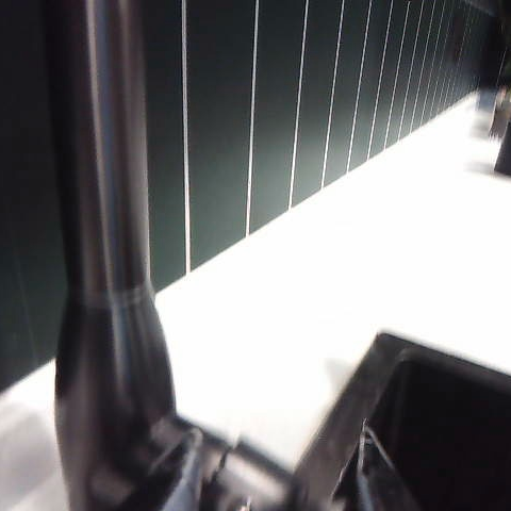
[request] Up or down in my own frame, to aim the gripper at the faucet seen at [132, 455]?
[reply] down
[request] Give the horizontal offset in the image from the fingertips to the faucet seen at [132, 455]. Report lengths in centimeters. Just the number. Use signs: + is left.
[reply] 5.6
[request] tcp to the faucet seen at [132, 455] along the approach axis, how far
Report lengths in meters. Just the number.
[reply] 0.045
